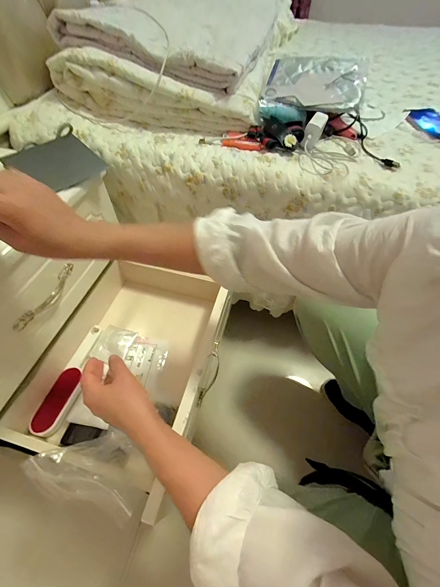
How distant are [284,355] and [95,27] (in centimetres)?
85.7

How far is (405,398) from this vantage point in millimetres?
233

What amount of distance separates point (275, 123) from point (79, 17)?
1.399ft

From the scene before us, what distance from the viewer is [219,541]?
0.220 m

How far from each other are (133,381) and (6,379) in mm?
238

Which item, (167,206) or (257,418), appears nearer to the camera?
(167,206)

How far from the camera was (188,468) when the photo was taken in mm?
283

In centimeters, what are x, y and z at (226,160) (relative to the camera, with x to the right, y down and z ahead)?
(1.4, -26.8, 50.8)

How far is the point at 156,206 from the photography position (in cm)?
57.7

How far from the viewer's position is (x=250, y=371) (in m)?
0.716

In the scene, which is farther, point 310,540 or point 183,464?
point 183,464

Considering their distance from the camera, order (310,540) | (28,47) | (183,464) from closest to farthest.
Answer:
(310,540)
(183,464)
(28,47)

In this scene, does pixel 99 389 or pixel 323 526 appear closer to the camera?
pixel 323 526

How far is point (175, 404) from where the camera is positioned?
0.515m

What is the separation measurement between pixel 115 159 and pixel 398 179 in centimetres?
56.5

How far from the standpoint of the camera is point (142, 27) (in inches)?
21.26

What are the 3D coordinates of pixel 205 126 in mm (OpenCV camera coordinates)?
(-32, -377, 569)

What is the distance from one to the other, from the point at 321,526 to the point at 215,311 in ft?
1.166

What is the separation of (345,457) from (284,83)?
34.21 inches

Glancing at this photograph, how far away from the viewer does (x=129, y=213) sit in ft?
1.976

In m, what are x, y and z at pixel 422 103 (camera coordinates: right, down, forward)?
(0.544, -0.511, 0.678)

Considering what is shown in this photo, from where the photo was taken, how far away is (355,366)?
0.436 metres

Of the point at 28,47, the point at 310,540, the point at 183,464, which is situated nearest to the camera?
the point at 310,540
